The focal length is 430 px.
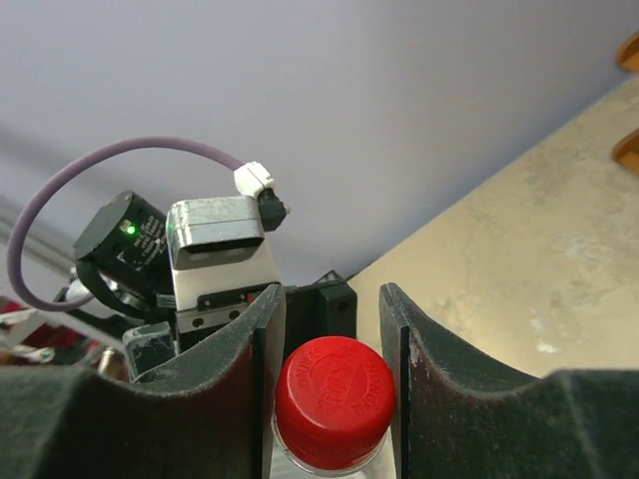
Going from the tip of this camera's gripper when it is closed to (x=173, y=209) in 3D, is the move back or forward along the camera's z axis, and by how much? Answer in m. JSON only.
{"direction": "forward", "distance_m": 0.064}

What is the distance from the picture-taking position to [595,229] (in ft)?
1.87

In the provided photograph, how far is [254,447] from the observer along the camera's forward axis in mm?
95

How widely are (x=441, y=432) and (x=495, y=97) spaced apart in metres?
0.75

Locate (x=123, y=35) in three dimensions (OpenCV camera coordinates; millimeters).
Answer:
(-261, -272, 584)

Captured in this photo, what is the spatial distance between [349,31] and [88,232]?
48.5 cm

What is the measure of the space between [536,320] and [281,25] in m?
0.53

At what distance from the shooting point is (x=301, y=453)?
9.9 centimetres

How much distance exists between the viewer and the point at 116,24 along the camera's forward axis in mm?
575

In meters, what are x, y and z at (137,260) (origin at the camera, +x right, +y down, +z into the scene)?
(-0.112, 0.013, 0.270)

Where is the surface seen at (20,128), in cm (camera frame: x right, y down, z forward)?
(-43.1, -16.0, 63.6)

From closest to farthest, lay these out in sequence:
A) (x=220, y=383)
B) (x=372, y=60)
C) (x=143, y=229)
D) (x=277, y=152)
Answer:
(x=220, y=383) → (x=143, y=229) → (x=372, y=60) → (x=277, y=152)

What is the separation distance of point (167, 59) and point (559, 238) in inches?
23.88

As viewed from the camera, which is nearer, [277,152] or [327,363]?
[327,363]

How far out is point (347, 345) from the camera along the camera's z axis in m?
0.11

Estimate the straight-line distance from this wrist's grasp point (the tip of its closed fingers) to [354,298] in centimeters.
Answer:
11.0

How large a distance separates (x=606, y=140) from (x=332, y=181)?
0.44m

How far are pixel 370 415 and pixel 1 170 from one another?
0.77 m

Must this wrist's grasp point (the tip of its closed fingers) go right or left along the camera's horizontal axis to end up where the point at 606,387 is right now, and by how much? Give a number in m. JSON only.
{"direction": "right", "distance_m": 0.018}

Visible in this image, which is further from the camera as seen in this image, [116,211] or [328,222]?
[328,222]

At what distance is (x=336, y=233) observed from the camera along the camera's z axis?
825 mm

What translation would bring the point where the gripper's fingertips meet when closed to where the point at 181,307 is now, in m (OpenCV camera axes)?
(-0.080, 0.019, 0.087)

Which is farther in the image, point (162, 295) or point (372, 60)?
point (372, 60)

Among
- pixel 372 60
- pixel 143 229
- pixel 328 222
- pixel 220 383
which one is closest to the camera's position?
pixel 220 383

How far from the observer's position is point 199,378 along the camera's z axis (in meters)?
0.07

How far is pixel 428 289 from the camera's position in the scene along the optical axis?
702 millimetres

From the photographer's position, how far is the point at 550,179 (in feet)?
2.19
